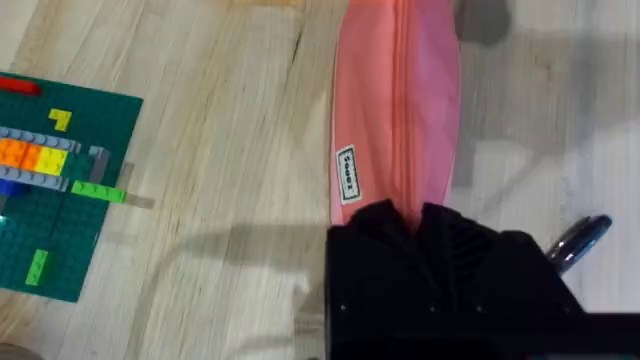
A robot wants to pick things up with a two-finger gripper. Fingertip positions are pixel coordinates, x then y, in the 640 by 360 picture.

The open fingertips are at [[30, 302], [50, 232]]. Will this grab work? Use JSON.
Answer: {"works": true}

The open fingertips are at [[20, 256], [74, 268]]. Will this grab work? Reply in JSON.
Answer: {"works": true}

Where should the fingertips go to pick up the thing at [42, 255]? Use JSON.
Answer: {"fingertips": [[25, 262], [65, 272]]}

